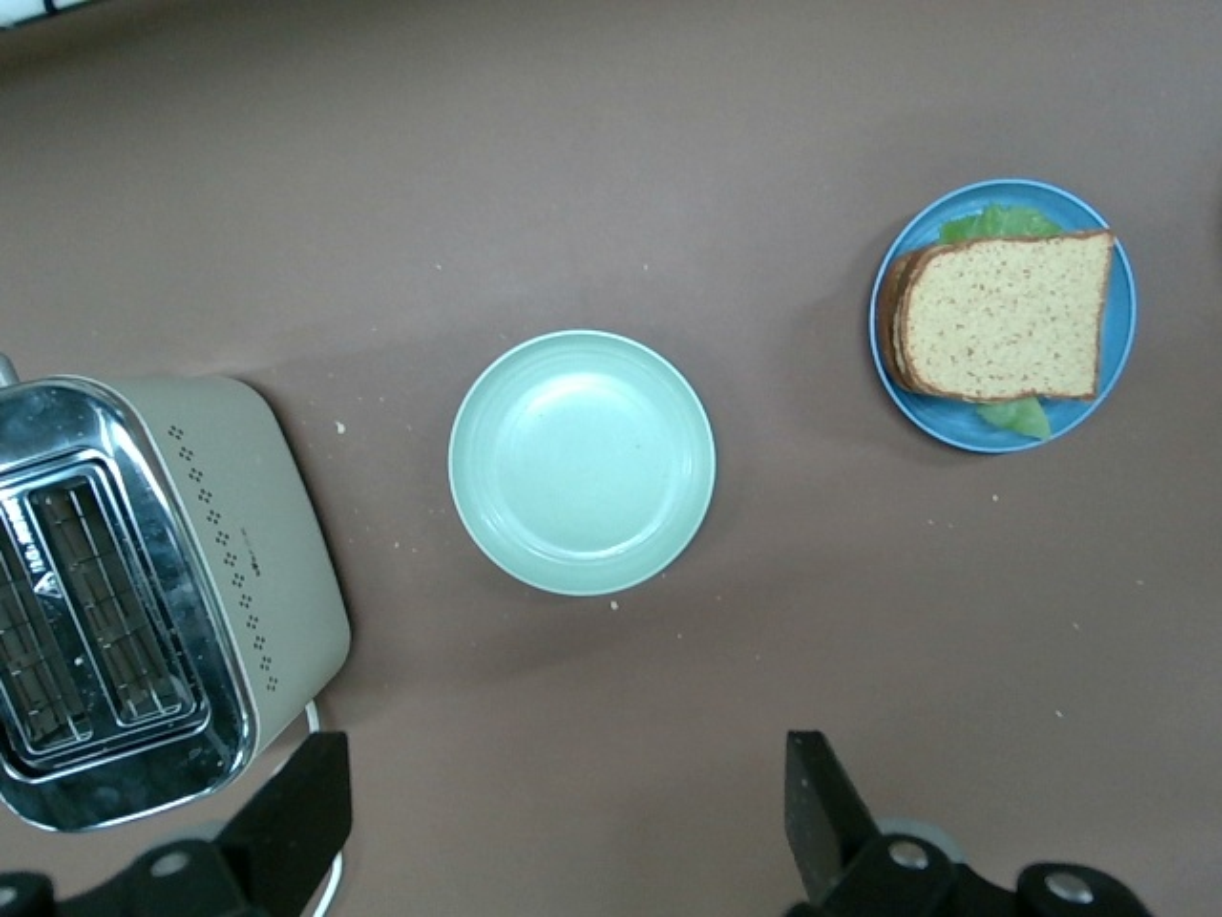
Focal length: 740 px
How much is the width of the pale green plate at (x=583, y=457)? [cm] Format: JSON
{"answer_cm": 19.7}

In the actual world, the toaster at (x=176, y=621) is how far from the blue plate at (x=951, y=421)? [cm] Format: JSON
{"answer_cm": 53.5}

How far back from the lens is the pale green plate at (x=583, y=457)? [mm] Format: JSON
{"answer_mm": 569}

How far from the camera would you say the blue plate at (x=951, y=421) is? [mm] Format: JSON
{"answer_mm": 562}

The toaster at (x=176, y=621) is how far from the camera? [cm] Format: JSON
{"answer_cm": 40.1}

